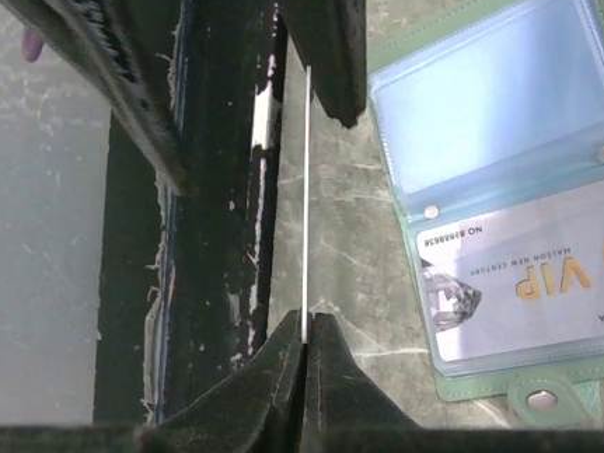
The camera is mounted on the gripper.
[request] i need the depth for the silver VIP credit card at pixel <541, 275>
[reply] 230 mm.
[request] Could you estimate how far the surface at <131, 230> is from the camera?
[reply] 359 mm.
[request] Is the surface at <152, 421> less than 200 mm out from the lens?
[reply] No.
